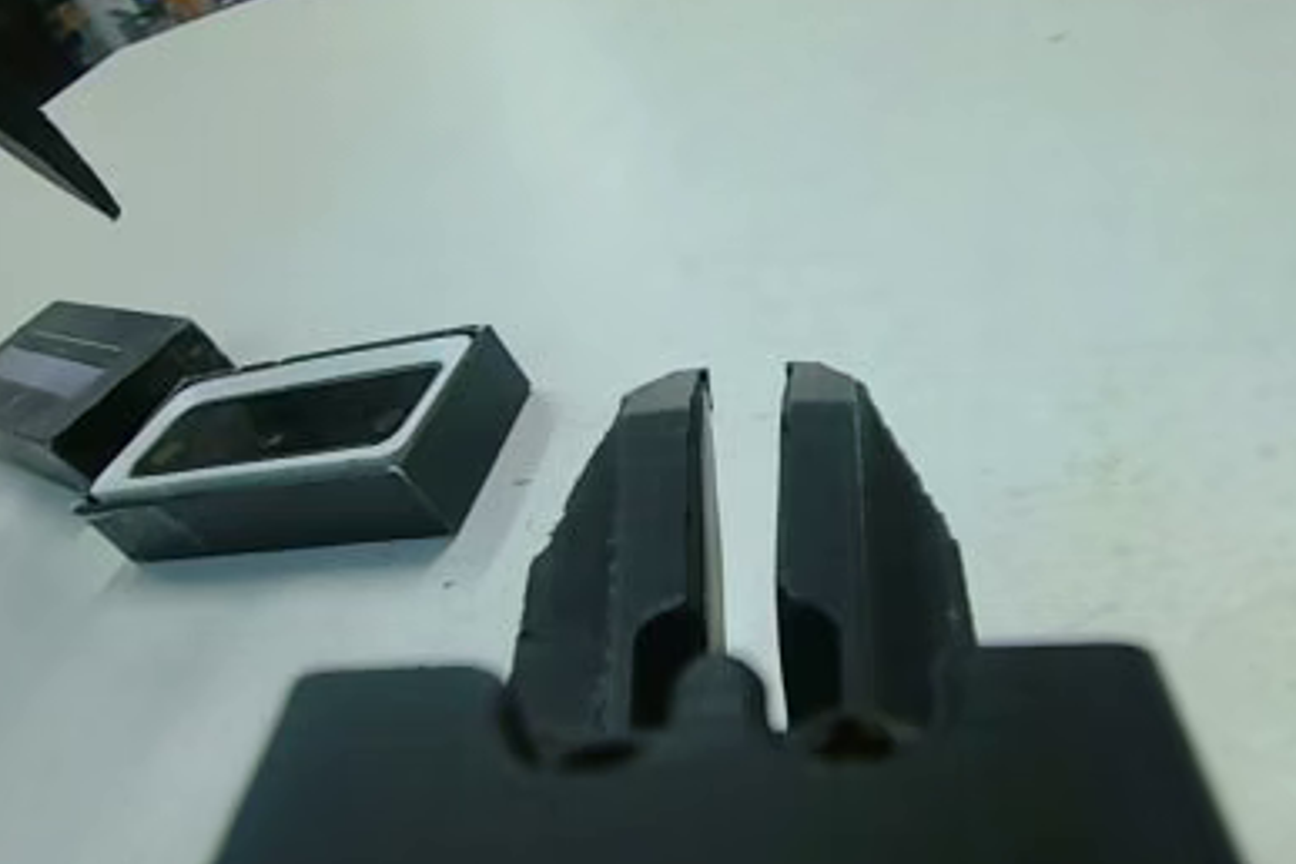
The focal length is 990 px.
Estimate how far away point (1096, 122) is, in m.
0.23
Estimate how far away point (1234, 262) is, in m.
0.18
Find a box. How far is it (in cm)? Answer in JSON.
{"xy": [366, 443], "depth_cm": 21.4}
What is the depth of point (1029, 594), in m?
0.15
